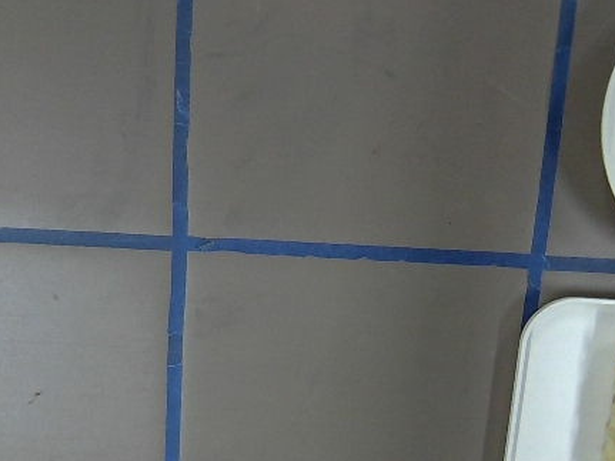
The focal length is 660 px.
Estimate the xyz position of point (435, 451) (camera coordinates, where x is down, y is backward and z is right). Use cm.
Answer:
(15.6, -46.6, 9.1)

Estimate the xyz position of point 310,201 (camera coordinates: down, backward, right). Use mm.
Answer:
(-19, -438, 2)

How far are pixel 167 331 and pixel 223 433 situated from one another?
3.24 inches

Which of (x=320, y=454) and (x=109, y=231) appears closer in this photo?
(x=109, y=231)

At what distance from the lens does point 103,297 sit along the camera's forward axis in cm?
43.7

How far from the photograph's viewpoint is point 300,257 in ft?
1.450

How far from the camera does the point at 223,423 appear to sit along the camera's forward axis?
0.453 metres

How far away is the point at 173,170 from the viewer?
1.409 ft

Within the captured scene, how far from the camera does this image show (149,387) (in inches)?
17.59

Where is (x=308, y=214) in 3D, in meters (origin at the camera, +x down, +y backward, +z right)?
(-0.010, -0.439, 0.001)

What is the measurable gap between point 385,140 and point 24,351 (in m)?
0.280

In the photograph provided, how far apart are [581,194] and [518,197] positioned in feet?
0.136

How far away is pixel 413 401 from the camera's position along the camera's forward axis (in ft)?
1.509

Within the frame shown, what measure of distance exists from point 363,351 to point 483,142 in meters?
0.159

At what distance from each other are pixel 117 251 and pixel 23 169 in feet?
0.262

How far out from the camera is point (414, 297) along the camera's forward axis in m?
0.450

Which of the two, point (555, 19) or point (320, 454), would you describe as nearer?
point (555, 19)

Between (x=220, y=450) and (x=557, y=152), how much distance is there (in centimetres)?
30.3

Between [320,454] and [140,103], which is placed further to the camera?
[320,454]

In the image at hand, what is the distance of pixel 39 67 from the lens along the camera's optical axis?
0.416 meters

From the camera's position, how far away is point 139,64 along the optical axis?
16.52 inches
